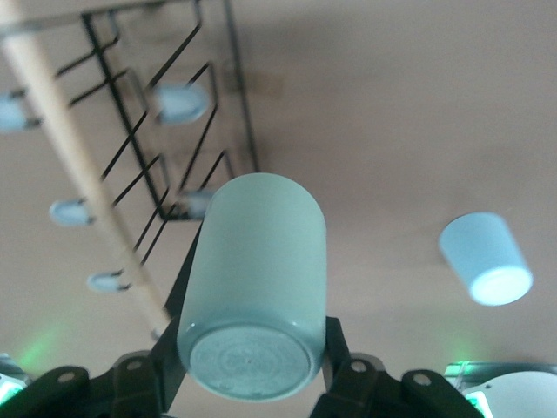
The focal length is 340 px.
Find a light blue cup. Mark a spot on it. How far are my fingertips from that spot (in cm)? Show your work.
Where the fingertips would meet: at (258, 333), depth ≈ 16.4 cm
Light blue cup: at (487, 258), depth ≈ 34.2 cm
Forward = object depth - fingertip depth = 34.2 - 16.4 = 17.8 cm
Right of the fingertips ≈ 22.3 cm
Down from the fingertips ≈ -1.1 cm
Distance = √(forward² + right² + down²) = √(17.8² + 22.3² + (-1.1)²) = 28.6 cm
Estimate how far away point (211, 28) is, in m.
0.30
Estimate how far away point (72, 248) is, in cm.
47.3
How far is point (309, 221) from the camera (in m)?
0.17
